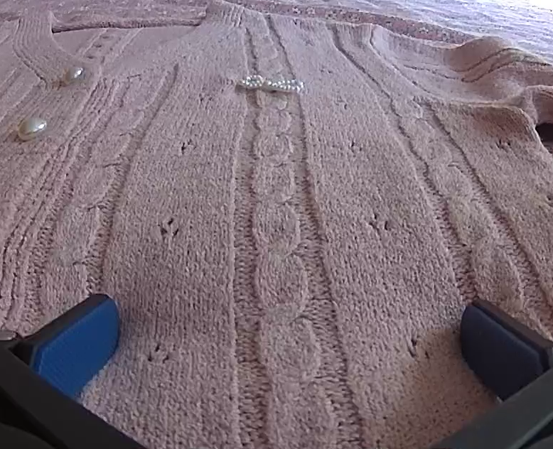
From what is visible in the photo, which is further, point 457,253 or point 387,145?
point 387,145

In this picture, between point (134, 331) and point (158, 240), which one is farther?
point (158, 240)

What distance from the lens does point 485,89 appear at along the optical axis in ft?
0.93

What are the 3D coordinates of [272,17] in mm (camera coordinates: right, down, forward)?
(-4, -162, 395)

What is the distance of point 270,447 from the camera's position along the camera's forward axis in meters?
0.11

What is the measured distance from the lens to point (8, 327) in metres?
0.13

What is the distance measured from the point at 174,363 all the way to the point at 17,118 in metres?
0.16

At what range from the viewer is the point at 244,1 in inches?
19.19

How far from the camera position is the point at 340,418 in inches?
4.52

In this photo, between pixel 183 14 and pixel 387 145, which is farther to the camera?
pixel 183 14

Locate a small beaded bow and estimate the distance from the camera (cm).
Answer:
(271, 84), 27.1 cm

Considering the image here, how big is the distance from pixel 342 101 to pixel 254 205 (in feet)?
0.34

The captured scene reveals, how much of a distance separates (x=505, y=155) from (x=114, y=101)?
0.600 ft

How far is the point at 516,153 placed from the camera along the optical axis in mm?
210

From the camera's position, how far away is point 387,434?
0.11 metres

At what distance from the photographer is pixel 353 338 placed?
0.13 meters

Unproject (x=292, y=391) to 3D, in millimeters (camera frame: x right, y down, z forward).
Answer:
(4, 40, 121)

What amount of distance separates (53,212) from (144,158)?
46 millimetres
